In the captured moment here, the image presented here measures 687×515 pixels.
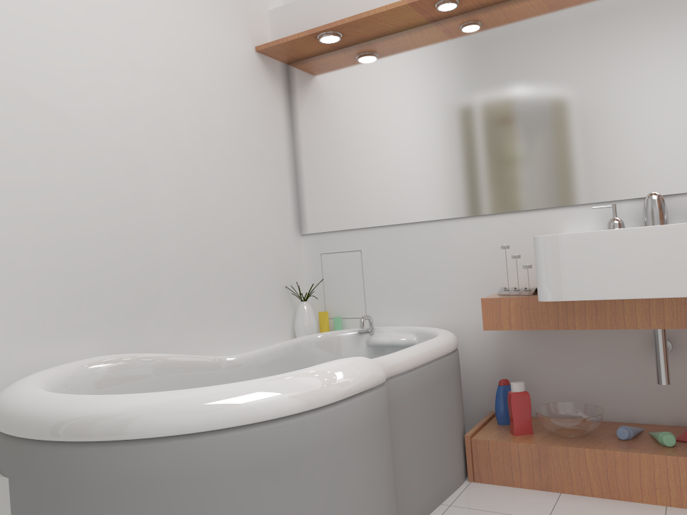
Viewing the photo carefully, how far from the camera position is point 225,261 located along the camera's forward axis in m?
2.56

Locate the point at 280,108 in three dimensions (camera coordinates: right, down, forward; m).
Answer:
(-0.32, -0.75, 3.00)

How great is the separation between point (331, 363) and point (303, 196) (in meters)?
1.75

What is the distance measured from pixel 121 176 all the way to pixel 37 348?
0.66 m

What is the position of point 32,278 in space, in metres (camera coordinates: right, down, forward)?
(-0.95, 0.06, 1.81)

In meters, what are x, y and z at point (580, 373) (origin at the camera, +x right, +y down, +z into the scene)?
(0.96, 0.47, 2.42)

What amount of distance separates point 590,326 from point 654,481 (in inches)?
21.5

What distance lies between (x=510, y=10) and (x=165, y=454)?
2.22 metres

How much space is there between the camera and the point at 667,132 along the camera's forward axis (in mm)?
2225

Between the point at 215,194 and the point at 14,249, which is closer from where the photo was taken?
the point at 14,249

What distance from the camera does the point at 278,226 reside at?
2917 mm

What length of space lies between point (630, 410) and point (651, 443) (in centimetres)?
26

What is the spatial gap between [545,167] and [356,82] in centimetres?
100

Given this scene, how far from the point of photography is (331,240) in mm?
2994

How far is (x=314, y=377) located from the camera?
1323 millimetres

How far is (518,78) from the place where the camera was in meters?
2.49

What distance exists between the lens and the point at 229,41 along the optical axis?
2.69 meters

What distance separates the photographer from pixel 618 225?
224 cm

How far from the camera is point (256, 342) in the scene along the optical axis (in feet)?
8.89

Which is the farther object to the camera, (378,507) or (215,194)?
(215,194)

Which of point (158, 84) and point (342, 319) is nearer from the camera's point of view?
point (158, 84)

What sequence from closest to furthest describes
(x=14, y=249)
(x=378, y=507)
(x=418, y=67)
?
(x=378, y=507) → (x=14, y=249) → (x=418, y=67)

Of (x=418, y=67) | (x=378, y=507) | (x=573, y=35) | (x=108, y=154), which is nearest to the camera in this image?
(x=378, y=507)
